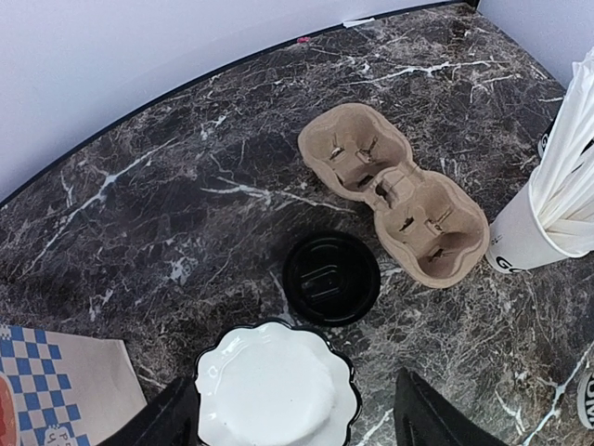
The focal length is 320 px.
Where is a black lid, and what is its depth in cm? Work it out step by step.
Position in the image: (330, 273)
Opposite edges: (283, 278), (380, 278)
Size in pixels = 380 − 283 = 97 px
True size ≈ 8.8 cm
Depth = focal length × true size ÷ size in pixels = 320 × 8.8 ÷ 97 = 29.0 cm
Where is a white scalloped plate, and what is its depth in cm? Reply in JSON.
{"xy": [273, 385], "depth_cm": 25.8}
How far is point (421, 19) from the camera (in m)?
0.463
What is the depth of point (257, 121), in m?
0.379
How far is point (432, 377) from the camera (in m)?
0.261
